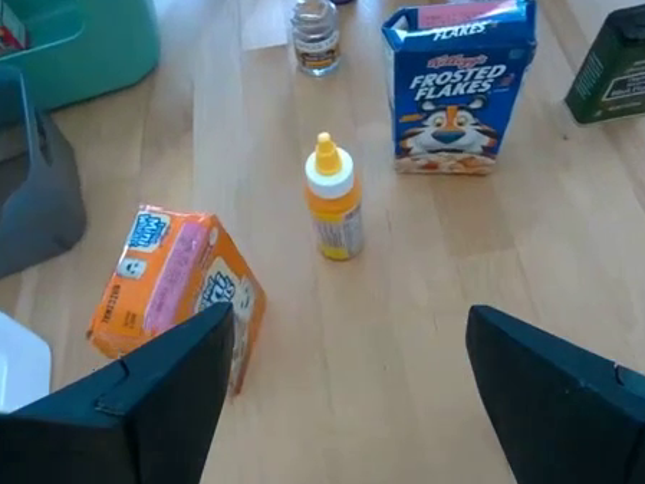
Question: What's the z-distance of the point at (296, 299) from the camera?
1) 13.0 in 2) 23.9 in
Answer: 1

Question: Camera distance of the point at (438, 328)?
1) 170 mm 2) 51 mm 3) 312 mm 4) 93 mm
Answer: 3

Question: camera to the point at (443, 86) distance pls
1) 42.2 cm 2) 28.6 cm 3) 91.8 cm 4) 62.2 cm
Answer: 2

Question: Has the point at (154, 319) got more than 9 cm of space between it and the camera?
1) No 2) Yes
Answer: 2

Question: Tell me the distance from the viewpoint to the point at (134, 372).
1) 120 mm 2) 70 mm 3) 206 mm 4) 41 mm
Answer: 2

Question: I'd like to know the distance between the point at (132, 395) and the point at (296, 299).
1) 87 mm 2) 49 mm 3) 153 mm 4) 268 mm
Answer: 4

